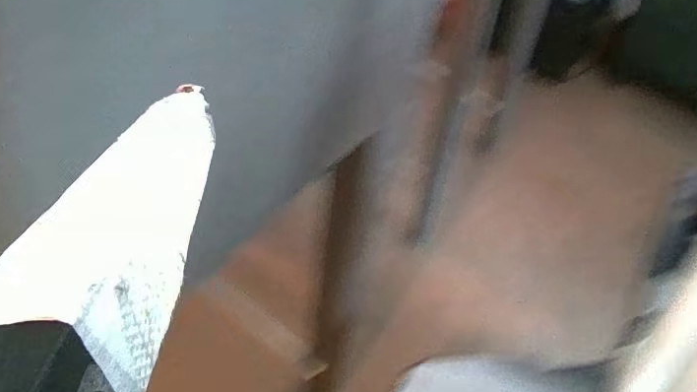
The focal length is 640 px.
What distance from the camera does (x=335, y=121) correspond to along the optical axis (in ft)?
1.485

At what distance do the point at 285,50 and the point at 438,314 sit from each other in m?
0.850

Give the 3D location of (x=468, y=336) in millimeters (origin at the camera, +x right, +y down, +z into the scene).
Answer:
(209, 239, 1106)

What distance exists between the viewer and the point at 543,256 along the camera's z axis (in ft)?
4.180

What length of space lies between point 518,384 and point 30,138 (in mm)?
640

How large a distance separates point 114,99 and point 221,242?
168mm

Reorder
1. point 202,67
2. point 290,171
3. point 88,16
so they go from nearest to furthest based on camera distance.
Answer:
point 88,16
point 202,67
point 290,171

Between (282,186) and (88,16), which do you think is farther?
(282,186)

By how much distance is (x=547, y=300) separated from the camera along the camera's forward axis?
1194 millimetres

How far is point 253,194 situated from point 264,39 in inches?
4.75

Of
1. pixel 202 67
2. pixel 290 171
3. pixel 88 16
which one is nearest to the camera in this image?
pixel 88 16

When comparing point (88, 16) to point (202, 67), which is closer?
point (88, 16)

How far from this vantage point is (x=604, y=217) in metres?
1.403

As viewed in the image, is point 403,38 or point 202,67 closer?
point 202,67

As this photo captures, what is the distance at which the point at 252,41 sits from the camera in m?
0.317

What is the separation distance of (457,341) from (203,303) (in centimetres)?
42.7

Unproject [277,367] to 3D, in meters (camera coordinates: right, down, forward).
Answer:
(-0.105, 0.261, 1.016)

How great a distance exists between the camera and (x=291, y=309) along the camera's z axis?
109.9 centimetres

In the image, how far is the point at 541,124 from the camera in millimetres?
1607

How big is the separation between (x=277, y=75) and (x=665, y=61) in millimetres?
1583

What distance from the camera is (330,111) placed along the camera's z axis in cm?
43.3

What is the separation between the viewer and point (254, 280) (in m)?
1.131

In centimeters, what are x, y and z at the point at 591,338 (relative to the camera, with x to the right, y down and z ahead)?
(44.7, 25.9, 115.2)
